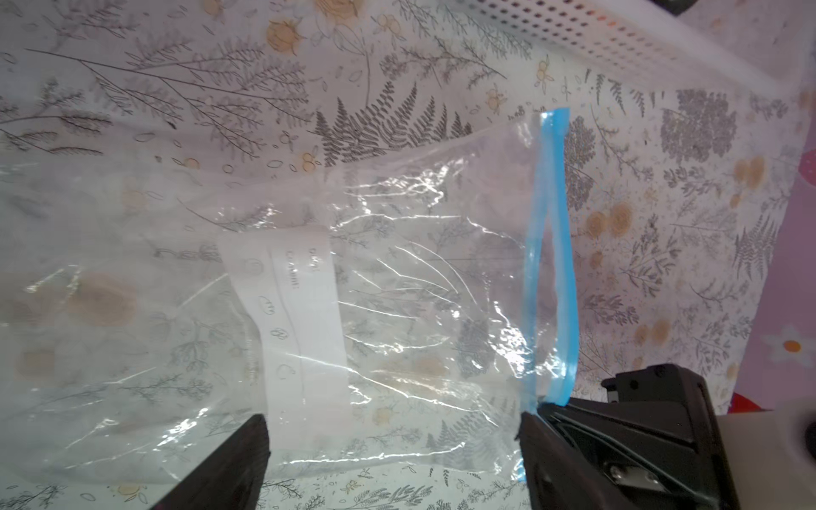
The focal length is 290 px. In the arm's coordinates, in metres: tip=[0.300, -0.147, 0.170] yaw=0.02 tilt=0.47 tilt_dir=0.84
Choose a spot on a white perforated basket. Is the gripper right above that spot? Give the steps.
White perforated basket: pixel (638, 29)
Where the gripper would land: (330, 307)
Gap right in the picture ≈ 0.216 m
Gap up in the picture ≈ 0.198 m
Picture right, in the arm's axes = (cos(yaw), sin(yaw)) = (cos(0.02), sin(0.02)) = (1.000, 0.020)
Picture up, in the arm's axes = (-sin(yaw), cos(yaw)) = (-0.020, 1.000)
Move = gap right * picture right + gap up * picture up = 0.216 * (1.000, 0.020) + 0.198 * (-0.020, 1.000) = (0.212, 0.202) m
Goal = tip + move = (0.300, -0.147) + (0.212, 0.202) = (0.512, 0.055) m
Length of the move = sqrt(0.212^2 + 0.202^2) = 0.293 m
Lined up (within 0.02 m)? 0.293 >= 0.02, so no
